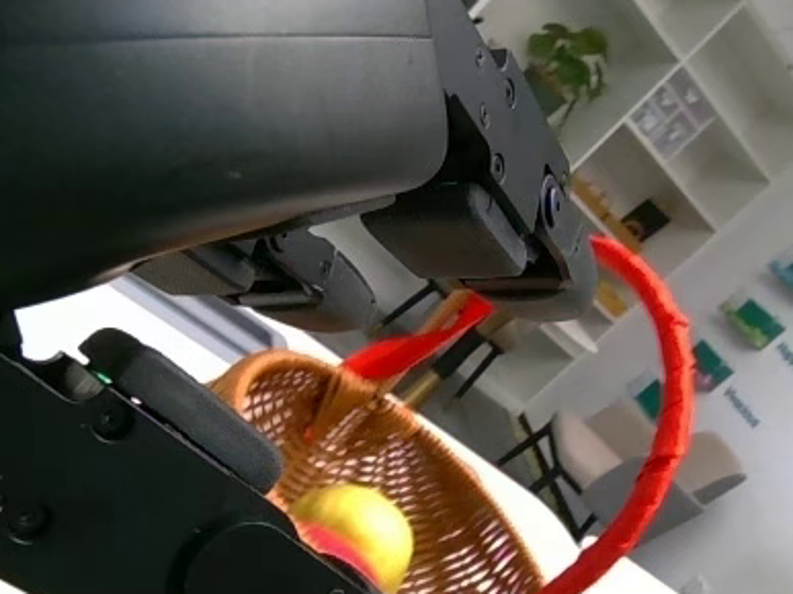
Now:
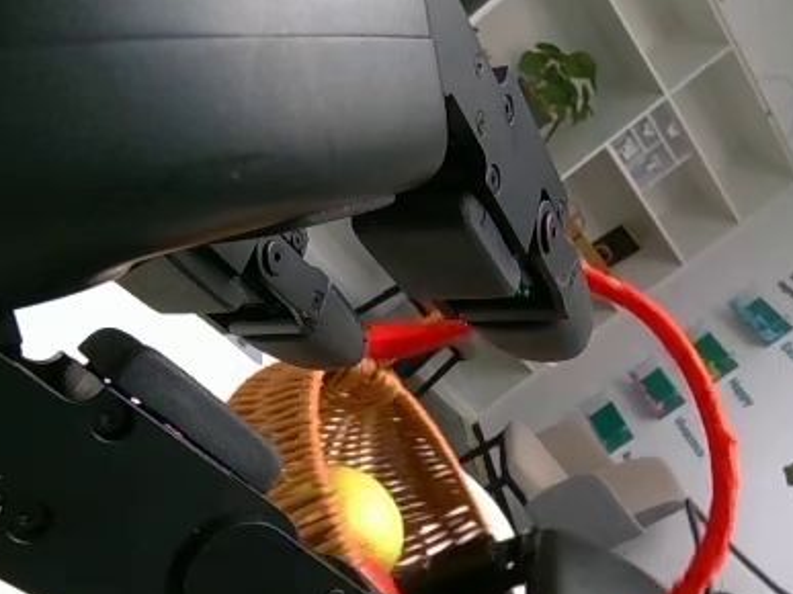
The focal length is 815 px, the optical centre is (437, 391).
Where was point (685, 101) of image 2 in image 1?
[702, 65]
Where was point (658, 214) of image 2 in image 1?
[685, 182]
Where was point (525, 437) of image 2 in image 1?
[573, 425]
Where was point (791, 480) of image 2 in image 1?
out of view
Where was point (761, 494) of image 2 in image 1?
out of view
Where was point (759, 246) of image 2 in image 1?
out of view
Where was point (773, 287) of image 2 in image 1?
out of view
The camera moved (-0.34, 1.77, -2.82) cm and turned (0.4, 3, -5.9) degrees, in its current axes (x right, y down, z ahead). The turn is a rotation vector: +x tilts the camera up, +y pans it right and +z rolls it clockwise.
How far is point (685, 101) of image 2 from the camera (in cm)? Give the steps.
Match in image 1: (702, 65)
Lens distortion: small
With the camera's turn undone = (702, 65) rotated by (-0.4, -3, 5.9) degrees = (686, 103)
Disparity in y = 103 - 101 = 2 px, too small to triangulate
Depth ≈ 383.4 cm
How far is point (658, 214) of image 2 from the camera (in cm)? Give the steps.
Match in image 1: (685, 182)
Lens distortion: small
With the camera's turn undone = (685, 182) rotated by (-0.4, -3, 5.9) degrees = (658, 215)
Disparity in y = 215 - 214 = 1 px, too small to triangulate
Depth ≈ 414.2 cm
